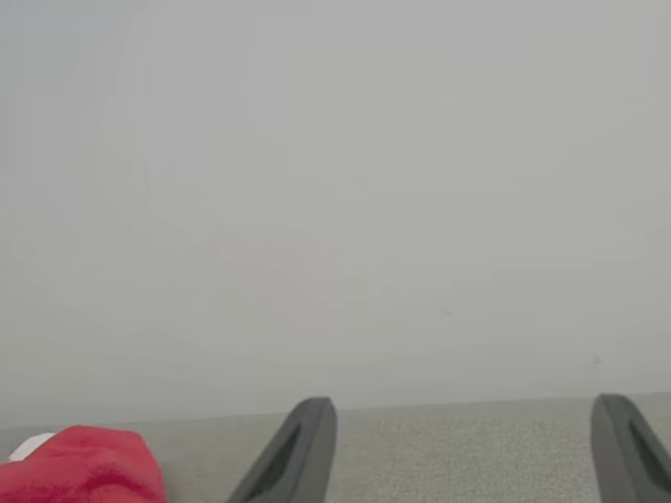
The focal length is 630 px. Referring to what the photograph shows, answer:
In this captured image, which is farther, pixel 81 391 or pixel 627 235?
pixel 81 391

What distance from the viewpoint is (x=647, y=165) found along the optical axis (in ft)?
1.772

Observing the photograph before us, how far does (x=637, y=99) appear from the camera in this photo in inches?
20.76

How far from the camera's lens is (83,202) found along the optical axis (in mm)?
641

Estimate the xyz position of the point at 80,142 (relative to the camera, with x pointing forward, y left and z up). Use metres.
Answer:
(0.625, 0.227, 0.096)

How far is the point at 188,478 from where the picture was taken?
426 millimetres

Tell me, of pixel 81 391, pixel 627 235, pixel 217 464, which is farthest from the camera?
pixel 81 391

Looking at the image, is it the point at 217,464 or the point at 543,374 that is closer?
the point at 217,464

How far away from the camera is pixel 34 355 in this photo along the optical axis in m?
0.699

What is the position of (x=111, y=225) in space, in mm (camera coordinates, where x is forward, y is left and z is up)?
(643, 208, 22)

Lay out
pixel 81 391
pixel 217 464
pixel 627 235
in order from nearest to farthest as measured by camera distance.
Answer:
pixel 217 464, pixel 627 235, pixel 81 391

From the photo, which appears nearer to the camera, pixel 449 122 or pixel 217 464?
pixel 217 464

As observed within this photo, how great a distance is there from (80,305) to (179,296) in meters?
0.102

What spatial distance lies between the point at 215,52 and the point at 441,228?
0.249 metres

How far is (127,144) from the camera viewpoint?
0.618 meters

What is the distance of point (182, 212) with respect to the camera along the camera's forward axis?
2.061 ft

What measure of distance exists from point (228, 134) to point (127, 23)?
0.394 feet

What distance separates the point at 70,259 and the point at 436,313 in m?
0.358

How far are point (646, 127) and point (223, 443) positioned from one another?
44.1 centimetres

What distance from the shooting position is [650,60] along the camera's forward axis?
1.695ft

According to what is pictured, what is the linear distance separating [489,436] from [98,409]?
461mm

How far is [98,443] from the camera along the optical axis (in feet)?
1.273

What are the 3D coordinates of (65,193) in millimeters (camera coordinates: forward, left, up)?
(641, 247, 52)
